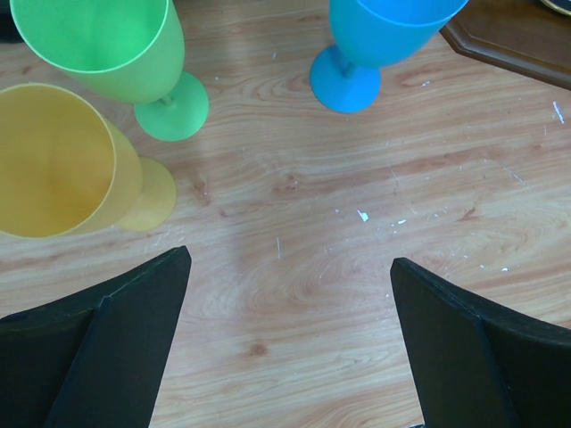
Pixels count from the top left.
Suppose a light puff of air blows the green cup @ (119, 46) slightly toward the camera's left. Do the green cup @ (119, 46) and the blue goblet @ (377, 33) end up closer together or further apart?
Further apart
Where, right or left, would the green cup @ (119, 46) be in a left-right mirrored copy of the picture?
Right
